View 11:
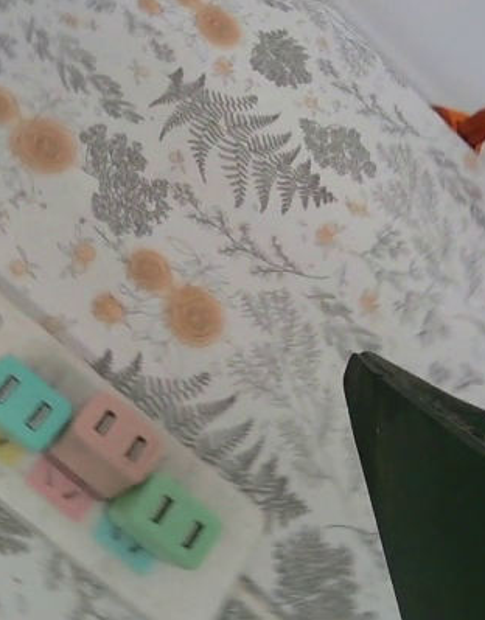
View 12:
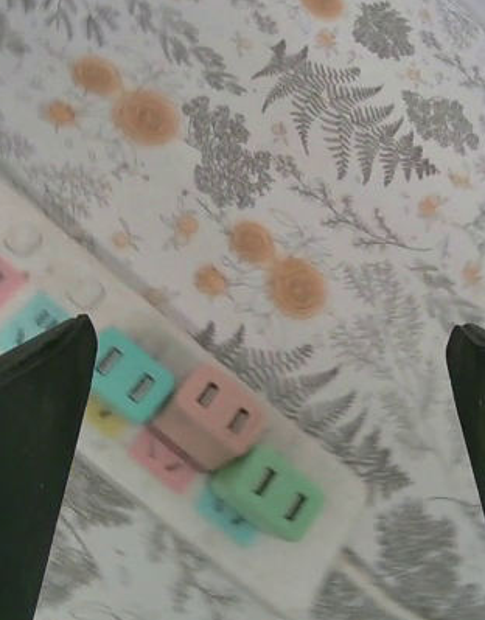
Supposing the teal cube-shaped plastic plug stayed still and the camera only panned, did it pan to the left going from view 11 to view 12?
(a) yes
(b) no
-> a
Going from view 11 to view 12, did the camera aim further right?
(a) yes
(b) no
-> b
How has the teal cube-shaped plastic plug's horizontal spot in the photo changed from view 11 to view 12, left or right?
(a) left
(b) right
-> b
